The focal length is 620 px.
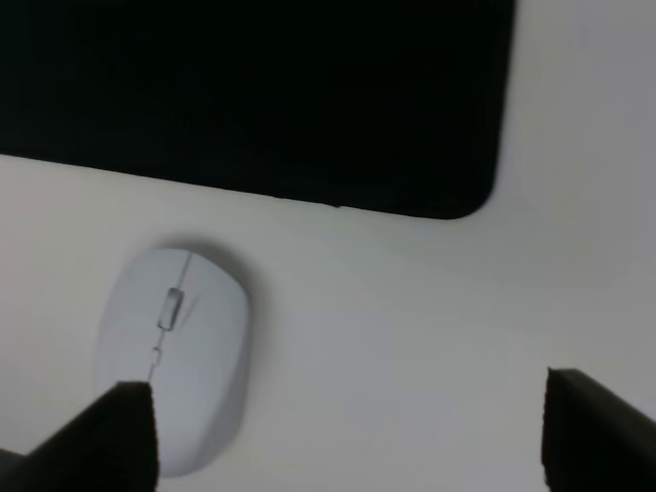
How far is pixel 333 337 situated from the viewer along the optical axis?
10.36 inches

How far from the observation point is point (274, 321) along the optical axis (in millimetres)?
267

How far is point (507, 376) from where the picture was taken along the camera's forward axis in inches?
9.88

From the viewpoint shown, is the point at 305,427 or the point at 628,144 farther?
the point at 305,427

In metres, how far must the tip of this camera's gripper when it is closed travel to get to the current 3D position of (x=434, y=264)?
0.14

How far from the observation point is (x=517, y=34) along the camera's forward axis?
225mm

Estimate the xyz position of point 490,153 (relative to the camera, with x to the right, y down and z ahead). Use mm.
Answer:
(60, -35, 234)

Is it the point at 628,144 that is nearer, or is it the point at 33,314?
the point at 628,144

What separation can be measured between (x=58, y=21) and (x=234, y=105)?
8.0 centimetres

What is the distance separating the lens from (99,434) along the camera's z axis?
9.6 centimetres

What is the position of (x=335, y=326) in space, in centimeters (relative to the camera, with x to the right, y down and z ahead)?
(0.2, 3.3, 26.2)

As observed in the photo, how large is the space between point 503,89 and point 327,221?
0.272 feet

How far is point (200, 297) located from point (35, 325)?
85 mm

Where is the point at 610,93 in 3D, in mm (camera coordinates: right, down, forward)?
(98, -54, 222)

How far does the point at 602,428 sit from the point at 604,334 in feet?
0.52

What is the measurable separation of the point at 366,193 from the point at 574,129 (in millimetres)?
79

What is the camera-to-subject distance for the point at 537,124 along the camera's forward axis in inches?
9.00

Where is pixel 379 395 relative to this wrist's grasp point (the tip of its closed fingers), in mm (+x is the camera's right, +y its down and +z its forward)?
(18, 33, 144)

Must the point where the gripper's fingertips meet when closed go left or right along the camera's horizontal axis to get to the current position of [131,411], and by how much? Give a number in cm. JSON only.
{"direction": "left", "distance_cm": 3.6}

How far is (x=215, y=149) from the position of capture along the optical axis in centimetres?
25.4

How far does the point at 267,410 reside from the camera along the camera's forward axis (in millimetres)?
278

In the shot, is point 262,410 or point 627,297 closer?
point 627,297

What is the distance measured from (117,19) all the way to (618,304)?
0.22 meters

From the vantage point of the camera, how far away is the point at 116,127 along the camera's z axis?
260 millimetres

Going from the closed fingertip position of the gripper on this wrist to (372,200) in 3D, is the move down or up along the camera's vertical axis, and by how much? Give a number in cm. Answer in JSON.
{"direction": "up", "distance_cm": 4.8}
